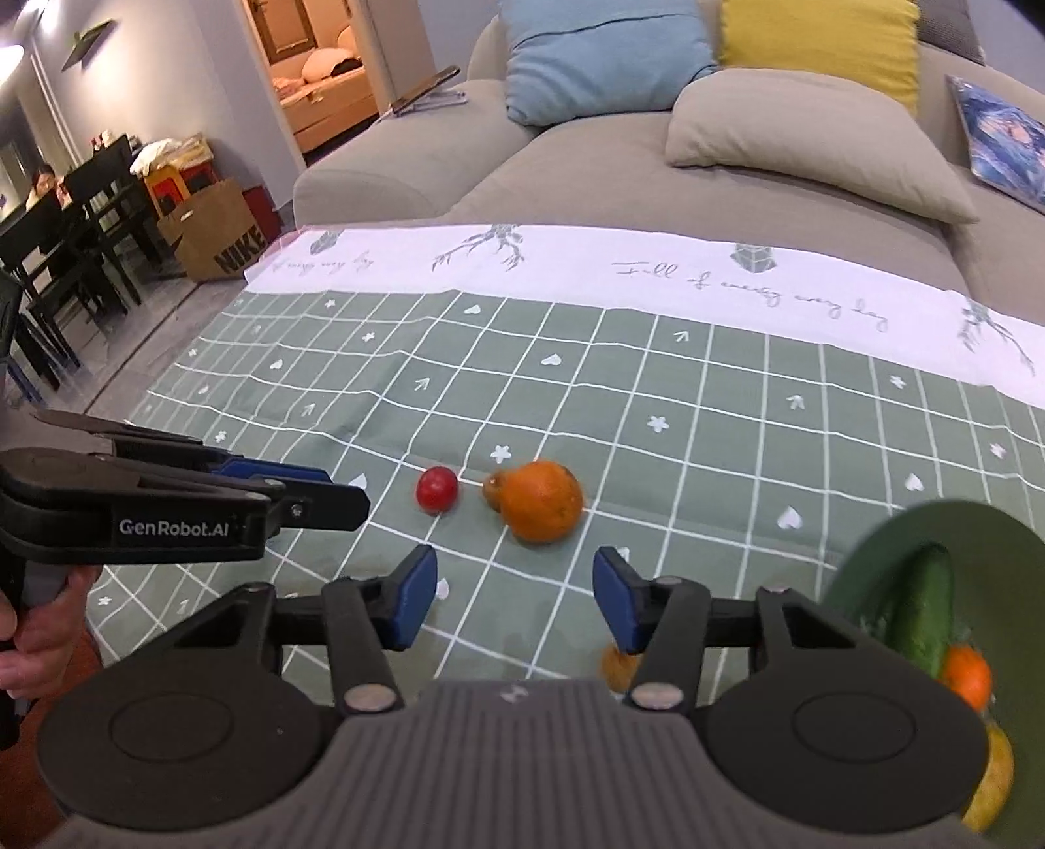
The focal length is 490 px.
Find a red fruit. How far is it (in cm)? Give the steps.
Location: (437, 488)
Edges: (437, 466), (437, 512)
Size in the image = 512 - 466 = 46 px
Actual size ≈ 2.9 cm
Depth = focal length * actual size / size in the image = 490 * 2.9 / 46 = 30.9 cm
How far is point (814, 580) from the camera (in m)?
0.230
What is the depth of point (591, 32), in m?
0.707
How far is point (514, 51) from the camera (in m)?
0.785
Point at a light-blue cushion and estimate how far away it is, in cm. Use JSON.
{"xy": [582, 57], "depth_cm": 72.5}
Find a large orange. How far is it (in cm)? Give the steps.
Location: (539, 499)
Edges: (514, 469), (568, 534)
Size in the image = sqrt((568 - 514)^2 + (534 - 469)^2) = 85 px
Actual size ≈ 4.7 cm
Depth = focal length * actual size / size in the image = 490 * 4.7 / 85 = 27.1 cm
